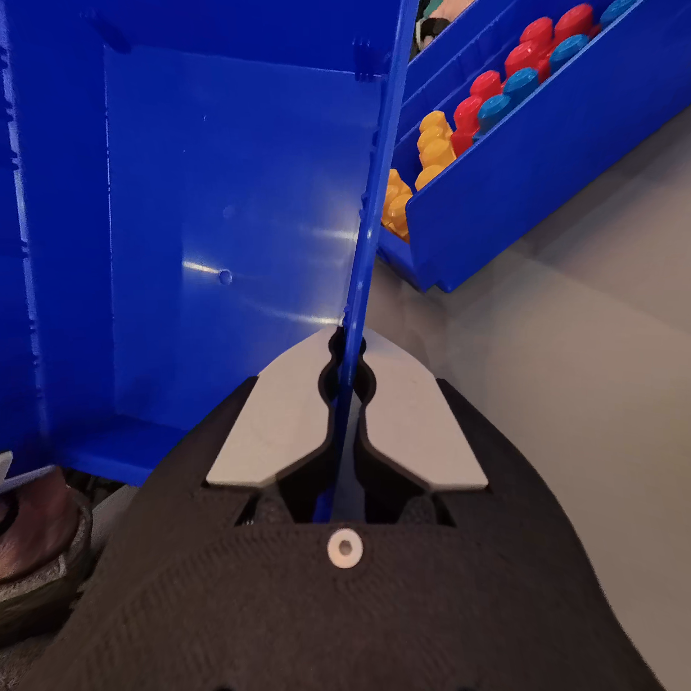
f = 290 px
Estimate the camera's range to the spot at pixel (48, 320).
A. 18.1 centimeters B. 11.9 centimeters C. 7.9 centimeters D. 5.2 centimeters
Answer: A. 18.1 centimeters
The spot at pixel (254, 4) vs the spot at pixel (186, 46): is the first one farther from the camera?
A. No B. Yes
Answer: A. No
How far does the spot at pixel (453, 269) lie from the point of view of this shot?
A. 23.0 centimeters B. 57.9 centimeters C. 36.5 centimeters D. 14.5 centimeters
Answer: A. 23.0 centimeters
